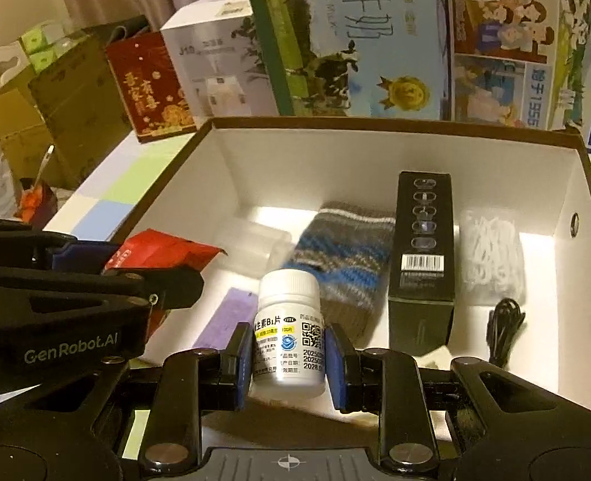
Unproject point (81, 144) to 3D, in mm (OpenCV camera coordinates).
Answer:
(-664, -294, 1139)

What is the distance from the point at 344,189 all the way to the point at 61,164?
3.351 ft

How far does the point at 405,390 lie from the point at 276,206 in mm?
385

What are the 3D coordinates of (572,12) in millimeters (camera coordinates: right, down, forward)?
(297, -239, 318)

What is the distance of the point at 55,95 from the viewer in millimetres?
1019

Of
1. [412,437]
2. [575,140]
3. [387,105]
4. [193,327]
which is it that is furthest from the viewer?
[387,105]

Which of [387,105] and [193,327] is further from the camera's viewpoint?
[387,105]

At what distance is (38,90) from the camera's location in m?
0.952

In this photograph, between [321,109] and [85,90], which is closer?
[321,109]

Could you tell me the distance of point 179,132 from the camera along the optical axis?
23.90 inches

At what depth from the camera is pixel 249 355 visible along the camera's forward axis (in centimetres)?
11.8

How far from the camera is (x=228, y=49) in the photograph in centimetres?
46.2

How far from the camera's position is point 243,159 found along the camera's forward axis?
41.5 cm

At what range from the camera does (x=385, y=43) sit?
40.5 cm

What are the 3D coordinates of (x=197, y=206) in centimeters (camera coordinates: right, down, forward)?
(-9.4, -3.3, 38.9)

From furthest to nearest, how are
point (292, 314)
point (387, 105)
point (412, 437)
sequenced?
point (387, 105), point (292, 314), point (412, 437)

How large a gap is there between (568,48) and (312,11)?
291mm

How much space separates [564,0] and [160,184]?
1.480 feet

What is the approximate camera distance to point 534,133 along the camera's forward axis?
28.7 centimetres

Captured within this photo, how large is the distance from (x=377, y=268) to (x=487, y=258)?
9.6cm

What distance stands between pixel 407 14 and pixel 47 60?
4.254 ft

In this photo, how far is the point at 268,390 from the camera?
119mm
